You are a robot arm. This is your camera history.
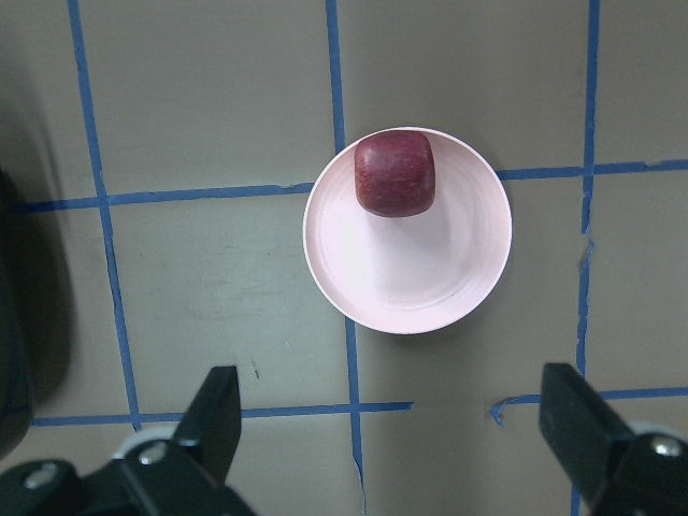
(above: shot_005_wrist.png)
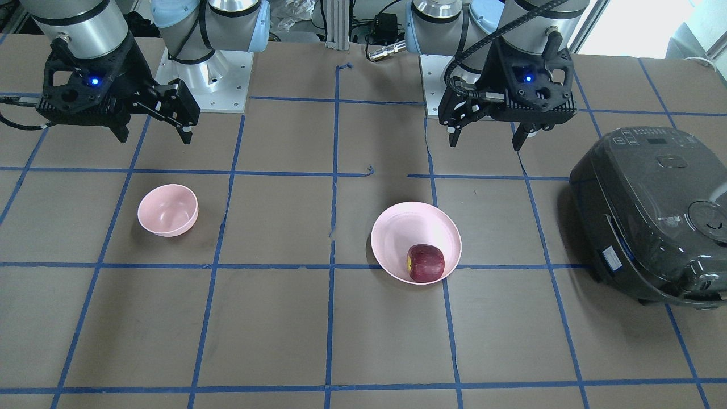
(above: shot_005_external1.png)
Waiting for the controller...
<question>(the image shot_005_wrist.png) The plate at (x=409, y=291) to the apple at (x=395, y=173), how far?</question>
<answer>14.3 centimetres</answer>
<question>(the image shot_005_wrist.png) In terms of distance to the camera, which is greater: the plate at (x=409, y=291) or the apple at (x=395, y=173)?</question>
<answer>the plate</answer>
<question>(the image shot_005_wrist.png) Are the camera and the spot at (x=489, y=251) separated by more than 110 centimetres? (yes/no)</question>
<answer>no</answer>
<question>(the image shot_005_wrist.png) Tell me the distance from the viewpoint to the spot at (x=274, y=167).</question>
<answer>48.9 centimetres</answer>
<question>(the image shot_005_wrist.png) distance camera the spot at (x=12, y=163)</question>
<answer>49.1 centimetres</answer>
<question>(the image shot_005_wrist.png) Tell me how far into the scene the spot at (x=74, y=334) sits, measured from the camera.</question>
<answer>52.6 centimetres</answer>
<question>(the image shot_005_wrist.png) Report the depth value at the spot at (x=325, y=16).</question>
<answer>46.1 centimetres</answer>
